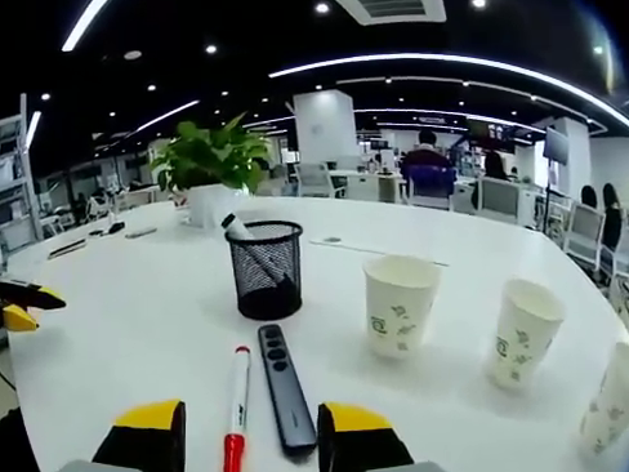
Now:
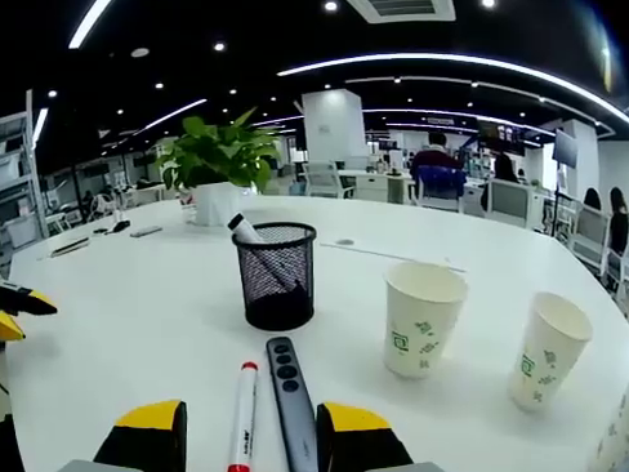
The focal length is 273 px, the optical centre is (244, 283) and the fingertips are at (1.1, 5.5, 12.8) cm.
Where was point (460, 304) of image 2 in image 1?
[433, 289]
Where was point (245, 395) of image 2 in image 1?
[239, 375]
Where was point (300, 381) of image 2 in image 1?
[289, 362]
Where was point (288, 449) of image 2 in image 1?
[278, 420]
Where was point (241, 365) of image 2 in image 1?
[234, 349]
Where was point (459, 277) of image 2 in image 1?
[437, 268]
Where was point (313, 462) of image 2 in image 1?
[303, 432]
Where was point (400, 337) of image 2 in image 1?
[378, 320]
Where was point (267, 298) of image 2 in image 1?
[258, 291]
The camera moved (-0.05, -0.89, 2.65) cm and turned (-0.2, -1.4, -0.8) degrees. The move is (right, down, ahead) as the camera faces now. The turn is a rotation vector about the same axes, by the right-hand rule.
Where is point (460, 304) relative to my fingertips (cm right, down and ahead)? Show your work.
Same point in image 1: (433, 289)
Lens distortion: too large to triangulate
Depth by eye ≈ 14.9 cm
Right of the camera ≈ 15.5 cm
Down from the camera ≈ 1.6 cm
Offset = (right, down, depth) − fingertips = (15.5, 1.6, 14.9) − (1.1, 5.5, 12.8) = (14.4, -3.9, 2.1) cm
Would closing now pinch that exact spot? no
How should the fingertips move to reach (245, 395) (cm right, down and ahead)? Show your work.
Same point in image 1: (239, 375)
Lens distortion: too large to triangulate
Depth by eye ≈ 19.2 cm
Right of the camera ≈ 0.1 cm
Down from the camera ≈ 8.4 cm
Offset = (right, down, depth) − fingertips = (0.1, 8.4, 19.2) − (1.1, 5.5, 12.8) = (-1.0, 2.9, 6.4) cm
Would closing now pinch that exact spot? no
